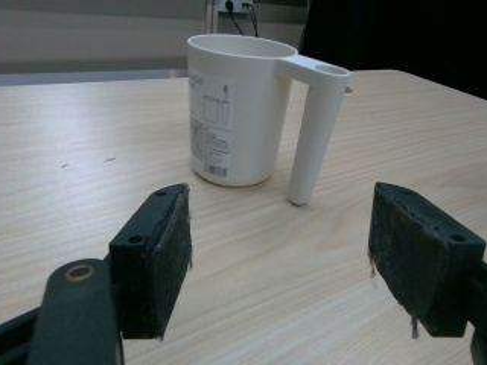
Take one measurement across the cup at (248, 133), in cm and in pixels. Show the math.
Actual span ≈ 11.5 cm
Edge pixels: (234, 186), (273, 41)
Span in the image = √((273 − 234)² + (186 − 41)²) = 150 px
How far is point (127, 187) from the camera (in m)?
0.234
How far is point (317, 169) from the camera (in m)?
0.224
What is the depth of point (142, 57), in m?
1.540
